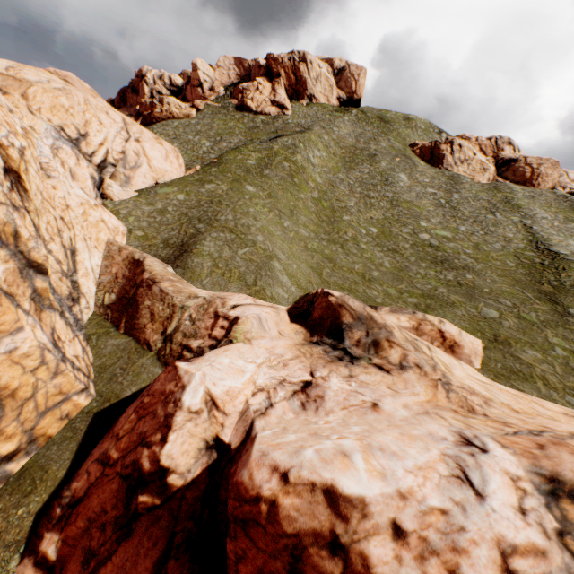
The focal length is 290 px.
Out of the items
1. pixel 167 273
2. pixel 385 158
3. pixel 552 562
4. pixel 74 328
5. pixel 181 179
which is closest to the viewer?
pixel 552 562

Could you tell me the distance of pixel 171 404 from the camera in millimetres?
9492

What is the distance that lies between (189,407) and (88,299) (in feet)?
38.4

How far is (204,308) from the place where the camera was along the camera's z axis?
52.8 feet

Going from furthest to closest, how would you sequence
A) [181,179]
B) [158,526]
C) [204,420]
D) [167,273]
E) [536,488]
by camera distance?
1. [181,179]
2. [167,273]
3. [204,420]
4. [158,526]
5. [536,488]

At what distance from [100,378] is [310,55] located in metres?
81.7

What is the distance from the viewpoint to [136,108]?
67188mm

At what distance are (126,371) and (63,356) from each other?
2.95 m

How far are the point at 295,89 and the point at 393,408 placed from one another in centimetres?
7791

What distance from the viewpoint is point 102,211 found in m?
20.1

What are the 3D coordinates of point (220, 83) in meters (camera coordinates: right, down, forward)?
(-16.72, -50.83, 71.81)

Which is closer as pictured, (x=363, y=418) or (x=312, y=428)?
(x=312, y=428)

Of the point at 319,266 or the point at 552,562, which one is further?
the point at 319,266

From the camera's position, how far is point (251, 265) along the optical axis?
2048 centimetres

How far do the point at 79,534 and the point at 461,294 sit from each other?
26.6 metres

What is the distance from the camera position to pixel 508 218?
121 feet

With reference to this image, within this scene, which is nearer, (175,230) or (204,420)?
(204,420)

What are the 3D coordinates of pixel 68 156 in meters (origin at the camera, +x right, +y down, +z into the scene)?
(-15.44, -9.23, 20.30)

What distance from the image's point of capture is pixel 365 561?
17.2ft

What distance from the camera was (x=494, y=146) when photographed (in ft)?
227

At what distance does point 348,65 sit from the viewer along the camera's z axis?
238 feet

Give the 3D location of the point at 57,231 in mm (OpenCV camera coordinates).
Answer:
(-11808, -2842, 14789)

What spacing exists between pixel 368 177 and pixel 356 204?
33.5 feet
